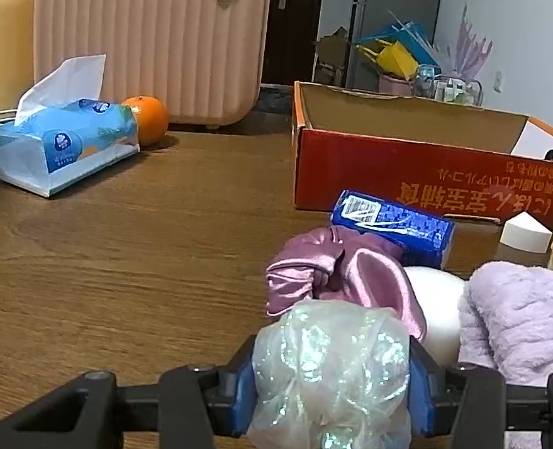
Input: Taking 10 cm as the threshold, is the surface at (31, 327) beyond it from the camera? Yes or no?
Output: Yes
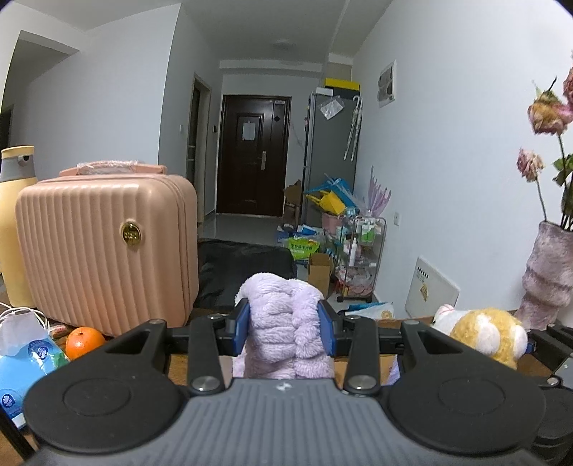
Input: Taking 50 cm as the threshold, is the surface at (94, 189) beyond it from the camera? Yes or no?
Output: No
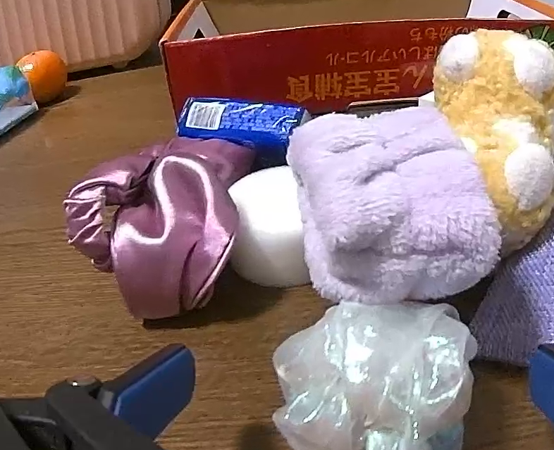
Input: Taking 30 cm as the threshold, is the surface at (270, 407) beyond it from the camera? Yes or no?
Output: No
